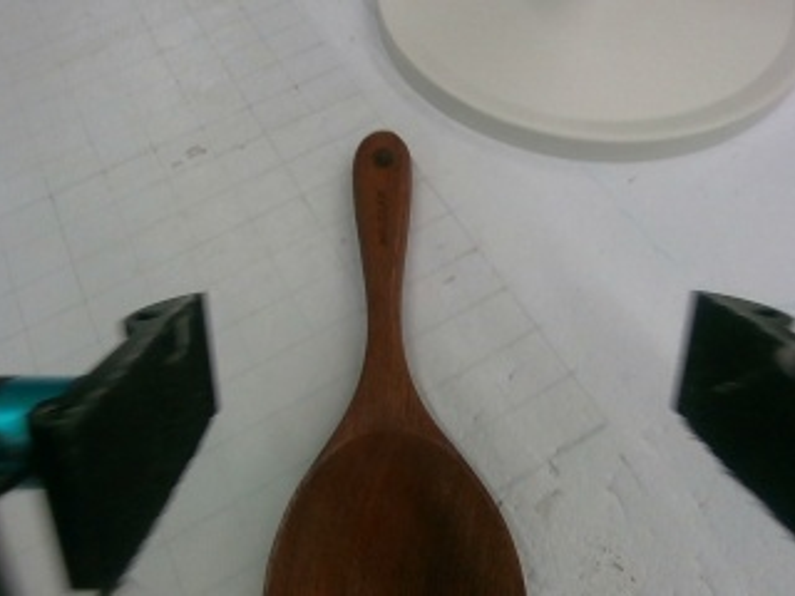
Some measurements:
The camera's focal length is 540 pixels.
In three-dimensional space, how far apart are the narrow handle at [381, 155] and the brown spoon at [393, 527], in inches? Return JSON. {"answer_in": 5.4}
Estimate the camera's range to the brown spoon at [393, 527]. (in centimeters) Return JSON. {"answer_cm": 15.7}
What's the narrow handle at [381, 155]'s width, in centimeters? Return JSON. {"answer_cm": 1.6}
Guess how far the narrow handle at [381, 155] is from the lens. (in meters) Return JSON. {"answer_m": 0.217}
